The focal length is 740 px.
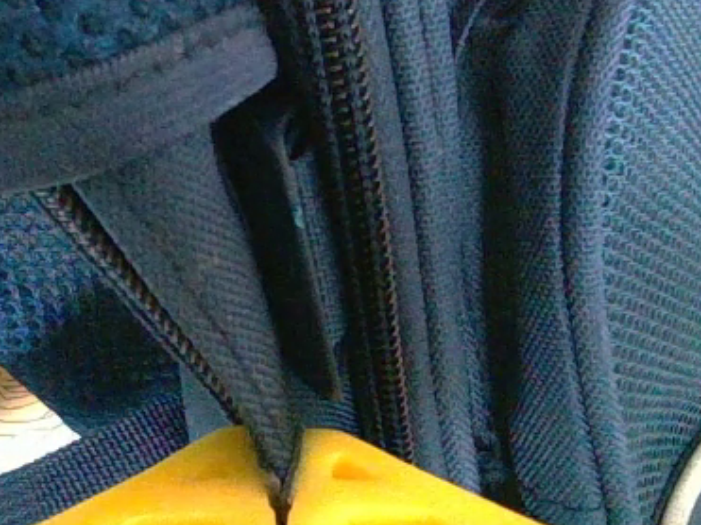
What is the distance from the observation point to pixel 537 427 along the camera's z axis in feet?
0.42

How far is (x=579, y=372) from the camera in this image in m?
0.12

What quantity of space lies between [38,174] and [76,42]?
0.01 meters

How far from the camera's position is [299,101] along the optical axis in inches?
3.15

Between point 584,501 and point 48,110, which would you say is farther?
point 584,501

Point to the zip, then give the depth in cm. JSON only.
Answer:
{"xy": [348, 218], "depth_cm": 8.7}

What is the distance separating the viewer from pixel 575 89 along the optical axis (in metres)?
0.12

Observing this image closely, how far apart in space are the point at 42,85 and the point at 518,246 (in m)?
0.08

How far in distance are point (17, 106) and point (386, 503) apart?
0.05m

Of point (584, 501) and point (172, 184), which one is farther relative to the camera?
point (584, 501)

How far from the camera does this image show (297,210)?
0.267ft

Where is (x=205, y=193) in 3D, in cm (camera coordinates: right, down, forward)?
(-1.4, -0.7, 7.1)

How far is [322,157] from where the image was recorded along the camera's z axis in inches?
3.28

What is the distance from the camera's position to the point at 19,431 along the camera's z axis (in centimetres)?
15.3

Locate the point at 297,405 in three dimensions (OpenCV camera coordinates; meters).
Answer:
(-0.007, 0.018, 0.094)

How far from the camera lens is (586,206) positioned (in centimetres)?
11.9

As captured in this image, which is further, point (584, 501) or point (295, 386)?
point (584, 501)
